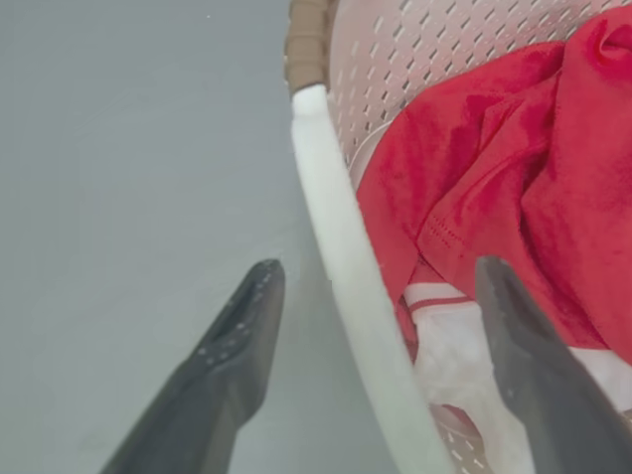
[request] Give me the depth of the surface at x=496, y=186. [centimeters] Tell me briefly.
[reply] The depth of the surface at x=496, y=186 is 23.0 centimeters.
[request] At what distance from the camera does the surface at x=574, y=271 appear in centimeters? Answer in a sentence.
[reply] The distance from the camera to the surface at x=574, y=271 comes out to 20.8 centimeters.
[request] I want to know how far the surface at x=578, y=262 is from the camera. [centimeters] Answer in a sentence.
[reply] The estimated depth of the surface at x=578, y=262 from the camera is 20.7 centimeters.
